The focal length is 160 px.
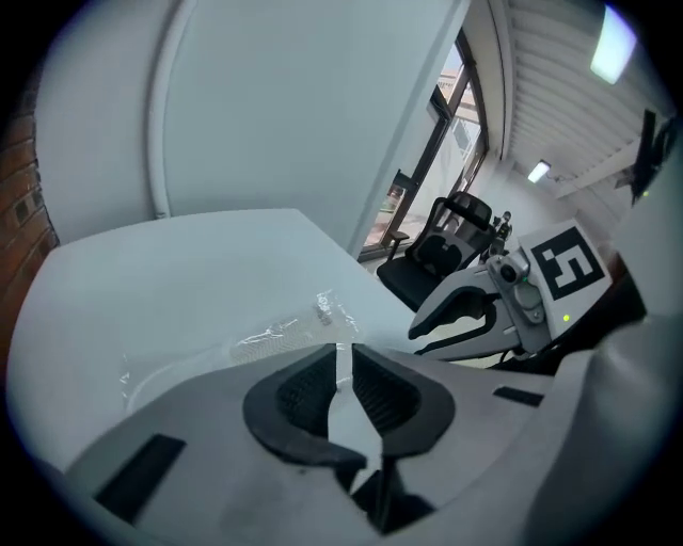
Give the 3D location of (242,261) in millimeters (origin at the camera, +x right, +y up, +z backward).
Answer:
(-191, 15, -278)

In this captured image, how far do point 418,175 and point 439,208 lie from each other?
66.1 centimetres

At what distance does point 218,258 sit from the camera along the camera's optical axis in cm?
26.1

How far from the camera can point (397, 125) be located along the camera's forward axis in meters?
0.616

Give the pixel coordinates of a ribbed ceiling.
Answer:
[544,80]

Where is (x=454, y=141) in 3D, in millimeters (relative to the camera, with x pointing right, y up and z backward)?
(1476, 1717, -1556)

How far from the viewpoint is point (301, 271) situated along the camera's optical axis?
31.3 cm

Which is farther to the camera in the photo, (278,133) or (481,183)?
(481,183)

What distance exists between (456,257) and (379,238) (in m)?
1.142

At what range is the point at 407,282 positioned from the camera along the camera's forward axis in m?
1.027

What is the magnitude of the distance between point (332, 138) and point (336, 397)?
731mm

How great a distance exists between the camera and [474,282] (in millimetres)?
143

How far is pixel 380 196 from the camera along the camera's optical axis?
0.841 meters

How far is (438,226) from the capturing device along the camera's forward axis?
1158mm

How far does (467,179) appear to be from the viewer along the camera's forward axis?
9.271 feet

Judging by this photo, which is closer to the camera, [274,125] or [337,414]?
[337,414]

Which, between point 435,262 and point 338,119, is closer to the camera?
point 338,119

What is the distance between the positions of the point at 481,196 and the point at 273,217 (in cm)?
454.2
